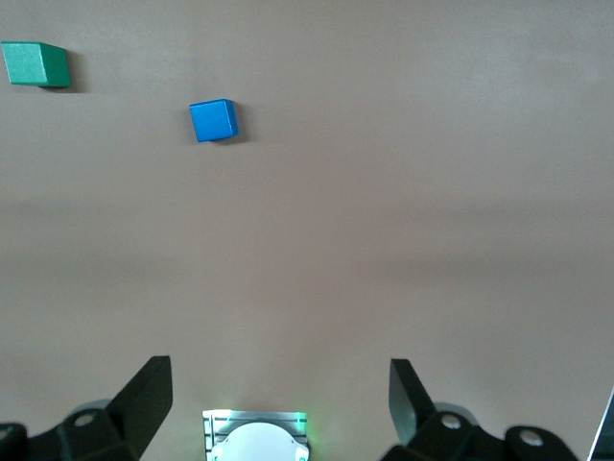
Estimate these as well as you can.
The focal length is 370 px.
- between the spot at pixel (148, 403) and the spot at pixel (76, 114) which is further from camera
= spot at pixel (76, 114)
